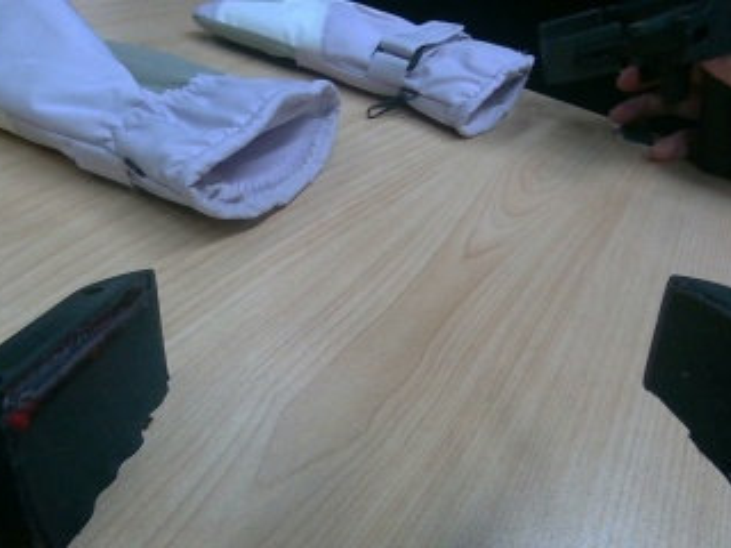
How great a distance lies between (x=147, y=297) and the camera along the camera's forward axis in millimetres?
79

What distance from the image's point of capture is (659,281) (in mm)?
224

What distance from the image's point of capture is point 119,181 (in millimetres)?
204

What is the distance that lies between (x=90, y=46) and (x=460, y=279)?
19.2cm

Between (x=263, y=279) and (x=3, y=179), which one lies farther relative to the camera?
(x=3, y=179)

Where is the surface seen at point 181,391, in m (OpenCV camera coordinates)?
(-0.053, 0.034, 0.141)

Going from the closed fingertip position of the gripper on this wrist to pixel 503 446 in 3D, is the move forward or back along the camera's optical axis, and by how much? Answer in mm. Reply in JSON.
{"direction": "forward", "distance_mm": 31}

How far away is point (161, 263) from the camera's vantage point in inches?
7.13

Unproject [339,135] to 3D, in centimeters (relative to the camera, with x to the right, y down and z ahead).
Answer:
(-1.5, -7.9, 28.5)

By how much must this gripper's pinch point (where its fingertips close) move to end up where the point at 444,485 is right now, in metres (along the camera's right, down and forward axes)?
(0.013, 0.049, 0.019)

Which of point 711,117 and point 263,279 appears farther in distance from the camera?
point 711,117

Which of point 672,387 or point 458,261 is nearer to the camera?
point 672,387

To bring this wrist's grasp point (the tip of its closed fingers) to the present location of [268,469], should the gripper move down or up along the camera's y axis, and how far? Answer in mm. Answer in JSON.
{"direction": "down", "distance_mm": 43}

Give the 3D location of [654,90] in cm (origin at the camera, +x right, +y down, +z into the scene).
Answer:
(19.1, -12.1, 32.7)

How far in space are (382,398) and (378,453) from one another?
1.9 centimetres

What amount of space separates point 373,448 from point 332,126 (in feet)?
0.58

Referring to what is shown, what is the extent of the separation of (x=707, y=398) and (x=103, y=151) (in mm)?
208

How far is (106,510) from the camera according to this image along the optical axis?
114 mm

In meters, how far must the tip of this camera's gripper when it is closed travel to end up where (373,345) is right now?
0.06

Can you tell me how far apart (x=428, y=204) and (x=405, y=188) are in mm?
16

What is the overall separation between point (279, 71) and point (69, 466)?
0.33 m

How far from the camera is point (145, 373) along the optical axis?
78mm

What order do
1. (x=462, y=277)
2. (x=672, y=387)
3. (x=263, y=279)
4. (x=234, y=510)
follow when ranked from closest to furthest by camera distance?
(x=672, y=387) → (x=234, y=510) → (x=263, y=279) → (x=462, y=277)

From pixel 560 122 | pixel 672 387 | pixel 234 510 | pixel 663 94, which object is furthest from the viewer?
pixel 560 122

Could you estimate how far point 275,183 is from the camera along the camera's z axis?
21.5cm

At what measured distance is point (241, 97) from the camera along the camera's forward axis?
211 millimetres

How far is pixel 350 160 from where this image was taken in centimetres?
26.5
